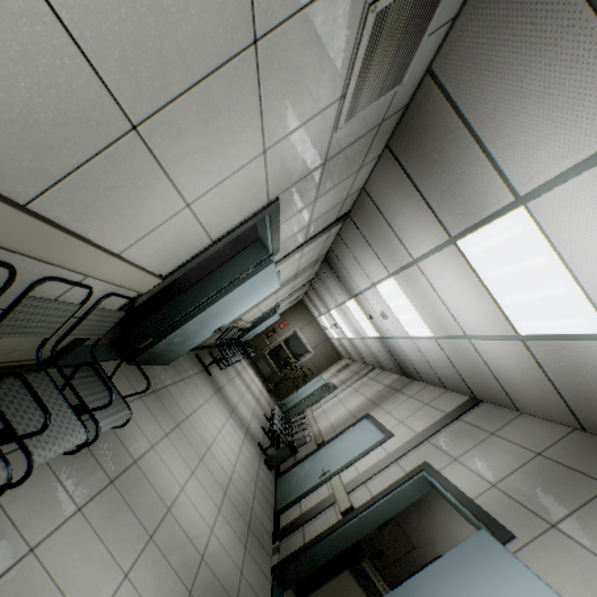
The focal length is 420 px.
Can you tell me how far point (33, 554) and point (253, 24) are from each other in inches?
96.8

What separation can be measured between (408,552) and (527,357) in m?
3.22

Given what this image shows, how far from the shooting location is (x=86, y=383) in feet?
8.24

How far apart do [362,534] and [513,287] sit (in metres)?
3.10

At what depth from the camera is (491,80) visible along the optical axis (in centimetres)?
239

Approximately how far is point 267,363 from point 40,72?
1660 cm

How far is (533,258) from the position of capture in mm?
2910

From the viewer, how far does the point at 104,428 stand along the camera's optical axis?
239 cm

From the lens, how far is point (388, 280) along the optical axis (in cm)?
590

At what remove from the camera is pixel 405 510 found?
17.4 feet

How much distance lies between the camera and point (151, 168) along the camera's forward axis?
1712 millimetres

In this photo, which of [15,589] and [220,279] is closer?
[15,589]

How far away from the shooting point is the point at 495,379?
4655 millimetres

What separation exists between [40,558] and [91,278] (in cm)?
145

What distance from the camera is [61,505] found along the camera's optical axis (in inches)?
89.9

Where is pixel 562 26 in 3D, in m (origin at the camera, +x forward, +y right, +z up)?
(1.91, 1.07, 1.09)

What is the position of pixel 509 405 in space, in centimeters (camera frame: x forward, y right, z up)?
(473, 235, -122)

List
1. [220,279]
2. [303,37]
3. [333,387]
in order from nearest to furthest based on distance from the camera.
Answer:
[303,37]
[220,279]
[333,387]

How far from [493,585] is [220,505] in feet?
9.52

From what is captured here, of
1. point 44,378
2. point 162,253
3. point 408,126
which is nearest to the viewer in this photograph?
point 44,378

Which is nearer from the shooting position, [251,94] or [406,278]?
[251,94]

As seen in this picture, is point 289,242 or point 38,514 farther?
point 289,242

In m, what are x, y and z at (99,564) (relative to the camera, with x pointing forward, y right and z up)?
(2.23, -1.16, -1.55)
